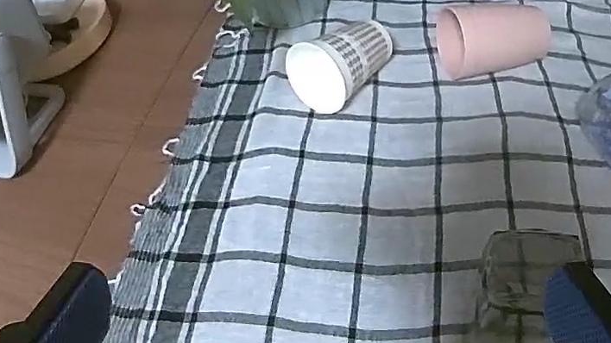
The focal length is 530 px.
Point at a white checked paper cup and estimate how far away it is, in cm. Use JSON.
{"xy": [324, 70], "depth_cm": 48.4}
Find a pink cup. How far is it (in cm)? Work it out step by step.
Pixel: (483, 39)
Opposite edges: (490, 3), (496, 71)
Size in pixels = sqrt((496 - 490)^2 + (71 - 3)^2) = 68 px
Physical size ≈ 6.8 cm
Depth = focal length * physical size / size in pixels = 530 * 6.8 / 68 = 53.0 cm
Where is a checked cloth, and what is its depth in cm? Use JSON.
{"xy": [296, 291], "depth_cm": 38.1}
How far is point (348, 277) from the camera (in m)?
0.386
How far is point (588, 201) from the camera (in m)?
0.407
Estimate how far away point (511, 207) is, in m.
0.414
